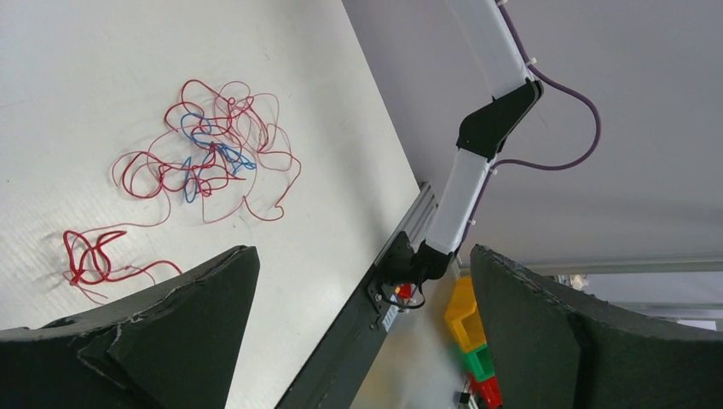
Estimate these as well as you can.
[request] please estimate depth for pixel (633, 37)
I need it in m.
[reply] 0.641 meters.
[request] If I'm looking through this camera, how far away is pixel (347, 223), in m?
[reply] 0.688 meters.
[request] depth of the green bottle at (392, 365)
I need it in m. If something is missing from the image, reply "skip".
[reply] skip
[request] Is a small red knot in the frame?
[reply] Yes.
